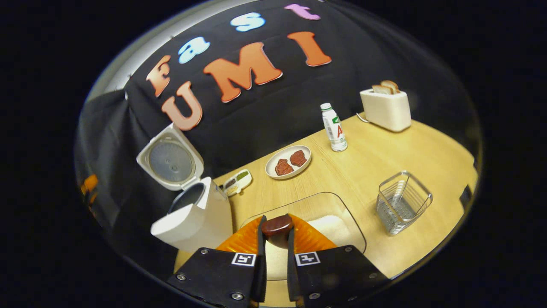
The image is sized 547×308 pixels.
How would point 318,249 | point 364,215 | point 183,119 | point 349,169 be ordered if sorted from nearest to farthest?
1. point 318,249
2. point 364,215
3. point 349,169
4. point 183,119

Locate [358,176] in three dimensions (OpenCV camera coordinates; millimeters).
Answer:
(252, 64, 355)

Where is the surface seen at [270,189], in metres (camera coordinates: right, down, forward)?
(-0.012, 0.131, 0.485)

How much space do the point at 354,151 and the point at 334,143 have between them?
0.281ft

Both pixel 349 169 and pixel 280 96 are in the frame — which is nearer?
pixel 349 169

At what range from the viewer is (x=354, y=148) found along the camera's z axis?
48.1 centimetres

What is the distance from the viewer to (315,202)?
13.68 inches

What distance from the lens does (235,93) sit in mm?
676

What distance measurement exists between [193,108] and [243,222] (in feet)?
2.566

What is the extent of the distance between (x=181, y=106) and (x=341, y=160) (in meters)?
0.963

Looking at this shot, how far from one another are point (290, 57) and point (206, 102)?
22.37 inches

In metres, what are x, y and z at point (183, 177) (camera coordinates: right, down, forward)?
(-0.345, 0.089, 0.448)

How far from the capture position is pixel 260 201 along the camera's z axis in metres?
0.446

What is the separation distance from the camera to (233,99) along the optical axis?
0.694m

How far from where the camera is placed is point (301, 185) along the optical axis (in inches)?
17.17

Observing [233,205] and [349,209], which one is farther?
[233,205]

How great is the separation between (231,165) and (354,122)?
2.739 feet

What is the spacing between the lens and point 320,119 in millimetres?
755

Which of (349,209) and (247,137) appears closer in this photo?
(349,209)

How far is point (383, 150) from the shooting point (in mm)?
378

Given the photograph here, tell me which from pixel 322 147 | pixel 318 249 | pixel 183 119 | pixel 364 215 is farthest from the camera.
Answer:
pixel 183 119

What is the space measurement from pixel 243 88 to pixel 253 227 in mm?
753

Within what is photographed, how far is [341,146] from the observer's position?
18.98 inches
